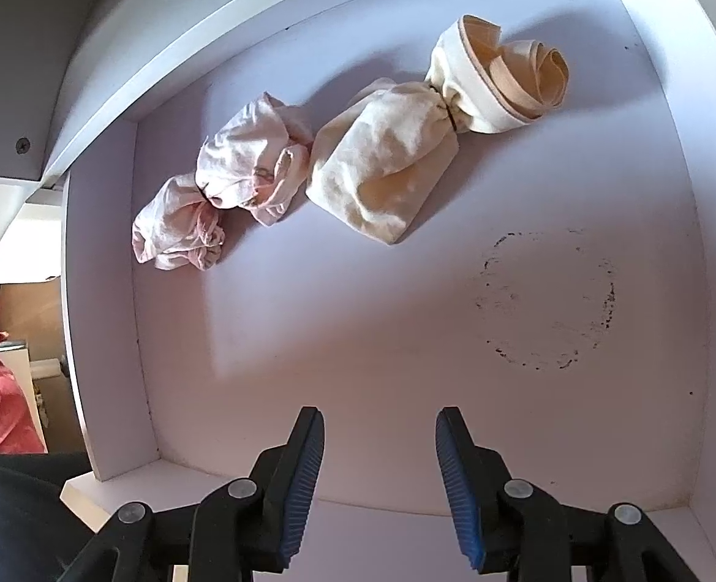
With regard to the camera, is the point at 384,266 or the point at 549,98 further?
the point at 384,266

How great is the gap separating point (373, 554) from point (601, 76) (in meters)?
0.34

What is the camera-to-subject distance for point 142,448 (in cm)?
33.1

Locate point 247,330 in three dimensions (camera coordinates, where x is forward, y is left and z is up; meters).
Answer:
(0.281, 0.086, -0.030)

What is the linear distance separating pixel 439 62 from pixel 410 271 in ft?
0.41

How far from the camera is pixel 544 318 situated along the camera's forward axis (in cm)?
19.1

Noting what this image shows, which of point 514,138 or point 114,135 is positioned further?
point 114,135

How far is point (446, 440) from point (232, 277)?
236mm

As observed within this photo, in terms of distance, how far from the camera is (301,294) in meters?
0.26

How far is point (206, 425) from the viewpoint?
0.31m

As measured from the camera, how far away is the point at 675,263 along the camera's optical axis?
0.16m

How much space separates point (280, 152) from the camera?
0.726ft

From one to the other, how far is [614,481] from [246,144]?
0.31m

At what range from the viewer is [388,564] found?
17.9cm

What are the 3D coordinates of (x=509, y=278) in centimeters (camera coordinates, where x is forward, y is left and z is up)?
(20.1, -8.6, 0.8)

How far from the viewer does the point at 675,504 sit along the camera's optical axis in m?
0.14

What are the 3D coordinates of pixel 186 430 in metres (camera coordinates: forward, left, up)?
(0.320, 0.170, -0.134)

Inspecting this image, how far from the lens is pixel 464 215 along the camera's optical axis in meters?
0.21

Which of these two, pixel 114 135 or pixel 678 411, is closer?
pixel 678 411

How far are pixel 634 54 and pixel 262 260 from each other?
1.018 ft

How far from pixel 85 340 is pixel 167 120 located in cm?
24.3
